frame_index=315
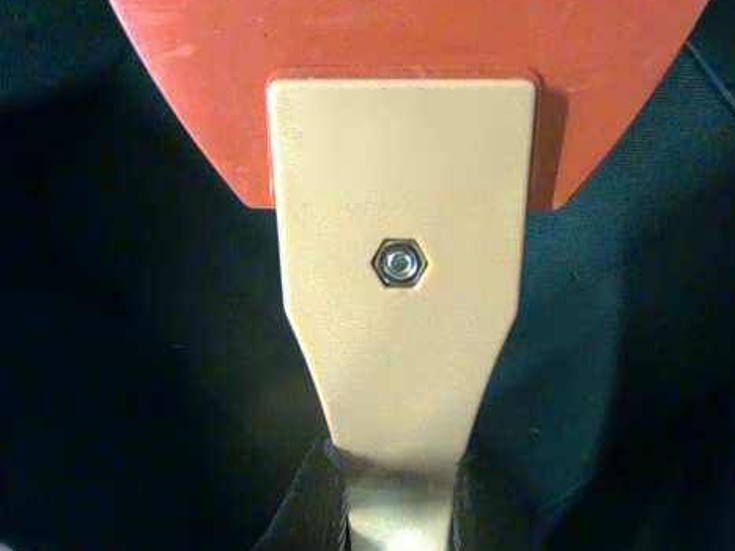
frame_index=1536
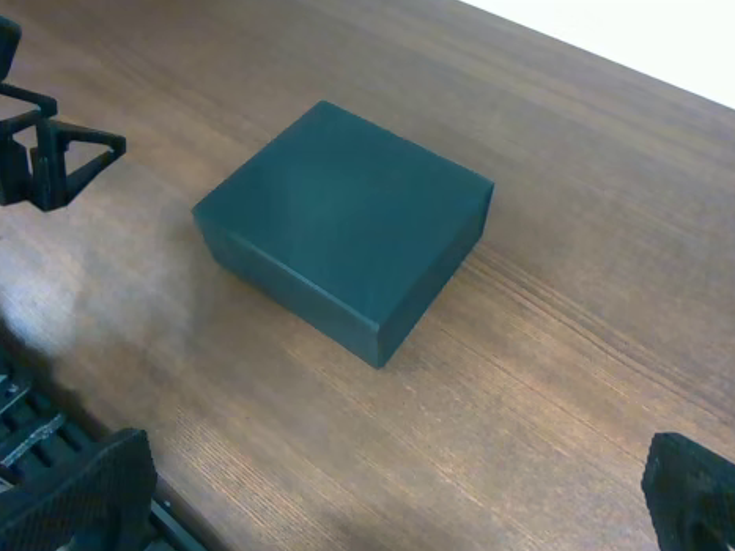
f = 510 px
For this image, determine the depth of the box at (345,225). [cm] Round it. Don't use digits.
forty-four centimetres
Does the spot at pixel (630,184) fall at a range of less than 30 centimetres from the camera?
no
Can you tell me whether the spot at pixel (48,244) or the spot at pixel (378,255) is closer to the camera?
the spot at pixel (378,255)
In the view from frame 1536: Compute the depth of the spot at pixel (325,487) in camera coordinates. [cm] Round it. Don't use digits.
forty-one centimetres
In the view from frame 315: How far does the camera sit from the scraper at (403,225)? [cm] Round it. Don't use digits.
six centimetres
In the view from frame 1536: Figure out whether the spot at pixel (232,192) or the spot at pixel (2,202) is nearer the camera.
the spot at pixel (2,202)
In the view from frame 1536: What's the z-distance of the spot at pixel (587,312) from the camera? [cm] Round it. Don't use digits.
forty-eight centimetres
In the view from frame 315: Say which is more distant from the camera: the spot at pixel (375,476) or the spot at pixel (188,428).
the spot at pixel (188,428)
